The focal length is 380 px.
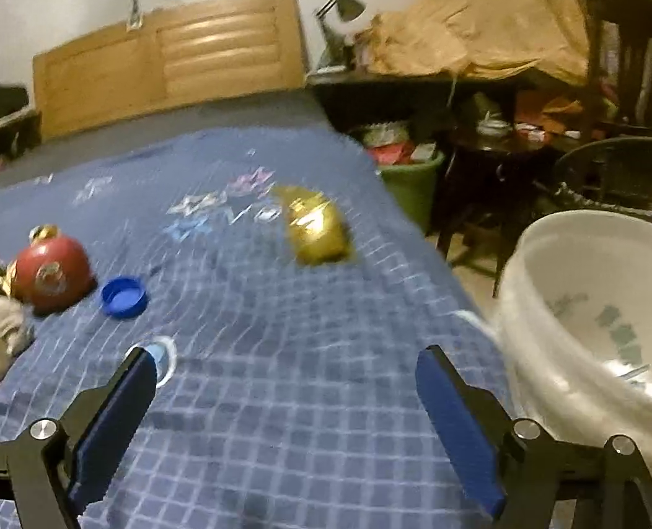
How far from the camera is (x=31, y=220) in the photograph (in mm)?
533

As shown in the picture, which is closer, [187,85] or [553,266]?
[553,266]

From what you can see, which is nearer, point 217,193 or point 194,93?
point 217,193

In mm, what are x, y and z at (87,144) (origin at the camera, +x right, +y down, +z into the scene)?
(-935, -474, 1235)

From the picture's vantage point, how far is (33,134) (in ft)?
5.057

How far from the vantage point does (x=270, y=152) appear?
2.172ft

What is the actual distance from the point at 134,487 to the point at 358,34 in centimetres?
192.5

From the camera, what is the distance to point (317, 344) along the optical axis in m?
0.217

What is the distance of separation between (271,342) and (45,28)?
2.359m

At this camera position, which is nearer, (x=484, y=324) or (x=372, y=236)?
(x=484, y=324)

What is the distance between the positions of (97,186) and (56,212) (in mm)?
125

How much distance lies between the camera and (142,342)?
0.223 metres

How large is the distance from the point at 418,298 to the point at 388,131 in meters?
1.159

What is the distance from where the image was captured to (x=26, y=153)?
1409mm

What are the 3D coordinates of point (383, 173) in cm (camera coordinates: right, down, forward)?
(19.9, -30.6, 126.5)

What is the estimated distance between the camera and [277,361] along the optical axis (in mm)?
201

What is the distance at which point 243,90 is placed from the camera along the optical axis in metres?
1.709

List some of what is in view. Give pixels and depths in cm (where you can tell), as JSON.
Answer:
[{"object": "green bin", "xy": [409, 184], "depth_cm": 127.6}, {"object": "white basin", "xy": [565, 320]}, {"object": "gold wrapper", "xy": [318, 228], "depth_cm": 30.5}, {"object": "blue cap", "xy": [124, 297], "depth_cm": 27.2}, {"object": "cluttered dark desk", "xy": [471, 92], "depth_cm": 125.4}]
